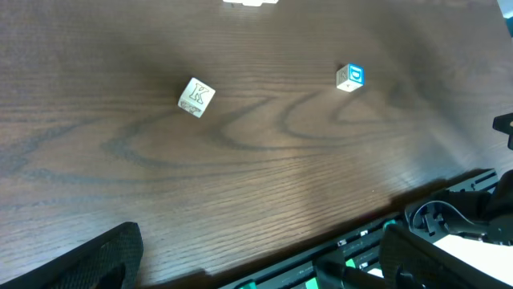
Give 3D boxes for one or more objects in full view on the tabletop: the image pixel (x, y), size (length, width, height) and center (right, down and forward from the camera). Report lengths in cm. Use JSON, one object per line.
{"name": "white object", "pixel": [195, 99], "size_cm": [3.2, 3.0, 3.1], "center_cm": [-7.2, -5.3, 31.0]}
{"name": "white object", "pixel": [351, 77], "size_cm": [3.2, 3.0, 3.0], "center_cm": [14.7, -10.5, 41.3]}

